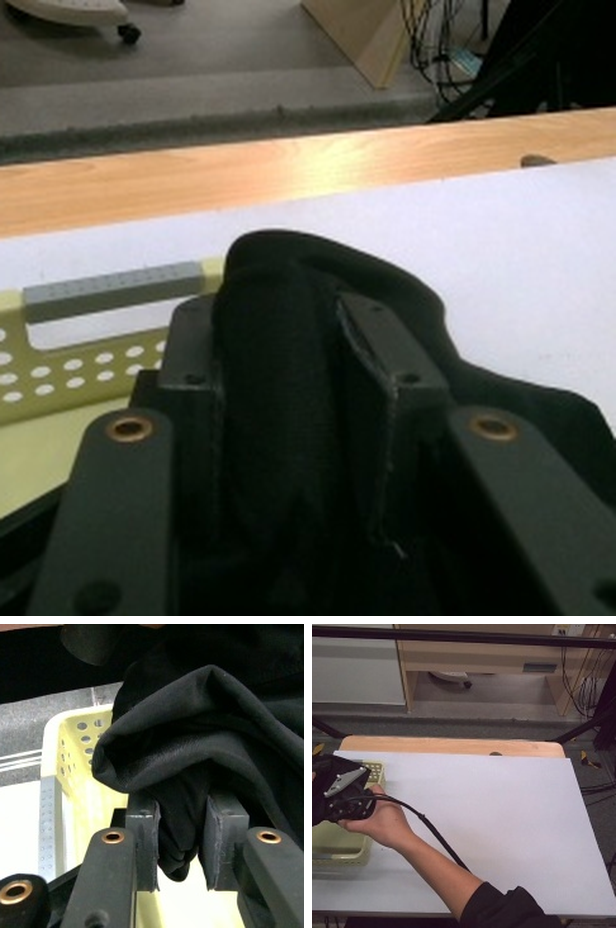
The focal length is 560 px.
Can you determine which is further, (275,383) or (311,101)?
(311,101)

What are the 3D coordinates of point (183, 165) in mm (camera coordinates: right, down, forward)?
(-102, -116, 445)

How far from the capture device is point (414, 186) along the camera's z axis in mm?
470

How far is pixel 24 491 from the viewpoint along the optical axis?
242mm

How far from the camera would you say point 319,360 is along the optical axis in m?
0.10

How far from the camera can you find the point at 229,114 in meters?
1.51

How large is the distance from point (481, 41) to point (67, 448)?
223.7 cm

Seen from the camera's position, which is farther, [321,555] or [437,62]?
[437,62]

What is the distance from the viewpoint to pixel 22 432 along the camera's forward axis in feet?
0.85

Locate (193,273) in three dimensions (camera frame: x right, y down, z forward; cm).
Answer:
(-5.2, -1.6, 24.7)

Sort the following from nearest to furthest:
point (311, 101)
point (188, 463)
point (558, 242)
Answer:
point (188, 463) < point (558, 242) < point (311, 101)

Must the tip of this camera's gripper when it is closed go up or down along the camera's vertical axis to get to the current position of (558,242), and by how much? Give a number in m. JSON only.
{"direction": "up", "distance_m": 0.059}

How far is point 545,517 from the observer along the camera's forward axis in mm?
60

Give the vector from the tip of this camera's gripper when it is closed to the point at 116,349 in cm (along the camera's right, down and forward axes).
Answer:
(-8.4, 1.3, 14.4)

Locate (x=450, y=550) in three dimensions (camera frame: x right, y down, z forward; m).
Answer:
(0.017, 0.029, 0.069)

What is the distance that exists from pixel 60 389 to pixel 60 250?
114 mm

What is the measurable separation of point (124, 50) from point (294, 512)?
177.7 cm

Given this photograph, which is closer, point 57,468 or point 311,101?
point 57,468

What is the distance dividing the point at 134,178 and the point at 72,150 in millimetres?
993

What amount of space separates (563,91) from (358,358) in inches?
64.95

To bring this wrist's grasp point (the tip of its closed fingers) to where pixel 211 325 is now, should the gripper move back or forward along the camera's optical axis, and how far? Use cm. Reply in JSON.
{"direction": "back", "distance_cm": 1.8}

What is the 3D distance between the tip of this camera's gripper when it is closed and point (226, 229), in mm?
283

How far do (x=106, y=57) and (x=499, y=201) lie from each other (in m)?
1.43

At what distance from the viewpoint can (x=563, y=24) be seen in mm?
1388

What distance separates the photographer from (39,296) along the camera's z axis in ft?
0.71

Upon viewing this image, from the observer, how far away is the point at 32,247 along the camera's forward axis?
0.33 m

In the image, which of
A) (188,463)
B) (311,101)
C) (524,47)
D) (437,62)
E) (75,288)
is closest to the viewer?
(188,463)
